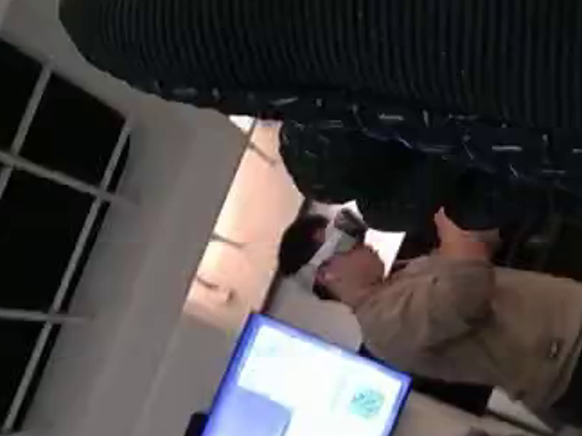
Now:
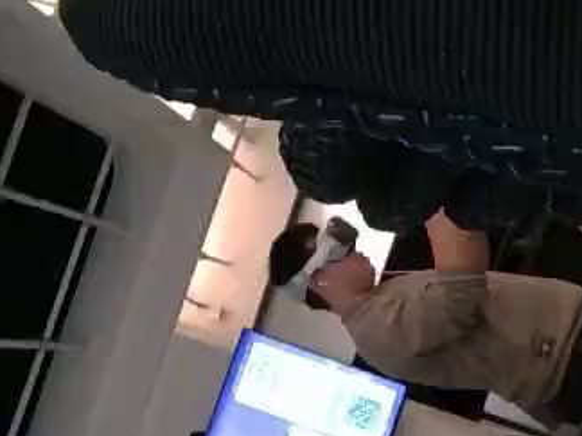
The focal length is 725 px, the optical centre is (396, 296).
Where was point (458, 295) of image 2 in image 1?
[466, 290]
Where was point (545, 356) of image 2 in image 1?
[552, 356]
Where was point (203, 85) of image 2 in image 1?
on the gripper
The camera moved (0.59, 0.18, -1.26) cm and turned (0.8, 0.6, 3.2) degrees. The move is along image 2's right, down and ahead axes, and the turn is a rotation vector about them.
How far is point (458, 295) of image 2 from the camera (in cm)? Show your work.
In image 1: (466, 290)
Lens distortion: small
With the camera's turn undone = (466, 290) rotated by (-0.8, -0.6, -3.2) degrees = (458, 296)
Disparity in y = 296 - 295 = 1 px, too small to triangulate
Depth by eye ~ 131.4 cm
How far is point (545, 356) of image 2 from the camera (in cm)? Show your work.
In image 1: (552, 356)
Lens distortion: small
With the camera's turn undone = (552, 356) rotated by (-0.8, -0.6, -3.2) degrees = (548, 357)
Disparity in x = 548 - 545 = 3 px, too small to triangulate
Depth by eye ~ 139.5 cm
